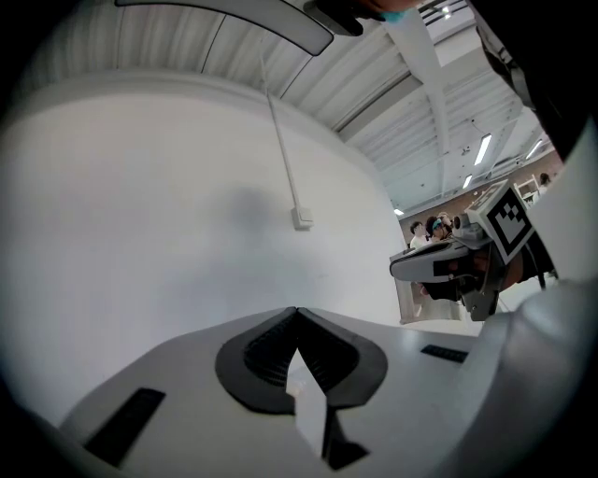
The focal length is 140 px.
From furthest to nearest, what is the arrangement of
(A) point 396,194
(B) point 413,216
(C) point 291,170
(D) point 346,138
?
(B) point 413,216 > (A) point 396,194 > (D) point 346,138 > (C) point 291,170

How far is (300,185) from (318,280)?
1.529 feet

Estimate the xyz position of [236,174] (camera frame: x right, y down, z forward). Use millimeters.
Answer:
(-233, -250, 489)

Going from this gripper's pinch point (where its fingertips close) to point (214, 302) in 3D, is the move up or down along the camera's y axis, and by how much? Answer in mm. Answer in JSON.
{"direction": "down", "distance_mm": 121}

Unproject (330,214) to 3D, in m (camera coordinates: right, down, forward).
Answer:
(0.182, -0.137, 0.762)

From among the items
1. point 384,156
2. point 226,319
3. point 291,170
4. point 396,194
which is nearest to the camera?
point 226,319

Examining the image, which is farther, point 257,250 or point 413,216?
point 413,216

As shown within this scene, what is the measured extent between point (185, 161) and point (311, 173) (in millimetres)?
636

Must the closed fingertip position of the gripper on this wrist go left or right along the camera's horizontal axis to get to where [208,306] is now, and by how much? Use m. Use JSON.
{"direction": "left", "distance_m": 0.244}

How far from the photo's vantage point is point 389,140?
1.604m

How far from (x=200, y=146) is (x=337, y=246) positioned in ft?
2.510

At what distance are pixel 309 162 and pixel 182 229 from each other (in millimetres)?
770

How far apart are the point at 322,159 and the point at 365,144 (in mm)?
1320

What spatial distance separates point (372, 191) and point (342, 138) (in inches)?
29.33

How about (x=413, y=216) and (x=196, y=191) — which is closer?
(x=196, y=191)

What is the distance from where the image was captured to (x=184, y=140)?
389mm

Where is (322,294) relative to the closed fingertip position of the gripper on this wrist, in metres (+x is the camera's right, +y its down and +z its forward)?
(0.097, 0.178, 0.446)

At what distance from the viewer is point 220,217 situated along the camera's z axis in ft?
1.346

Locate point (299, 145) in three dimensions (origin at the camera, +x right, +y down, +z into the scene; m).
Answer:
(0.013, -0.611, 0.817)

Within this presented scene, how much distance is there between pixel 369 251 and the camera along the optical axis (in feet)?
3.017

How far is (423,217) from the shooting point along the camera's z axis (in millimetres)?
4192

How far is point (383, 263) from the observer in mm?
1020

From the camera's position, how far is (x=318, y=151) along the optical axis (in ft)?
3.098

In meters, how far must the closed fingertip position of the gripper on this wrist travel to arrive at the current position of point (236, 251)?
0.358

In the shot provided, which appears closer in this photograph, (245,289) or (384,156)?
(245,289)

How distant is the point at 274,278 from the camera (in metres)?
0.456

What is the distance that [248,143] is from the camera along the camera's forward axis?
1.864 ft
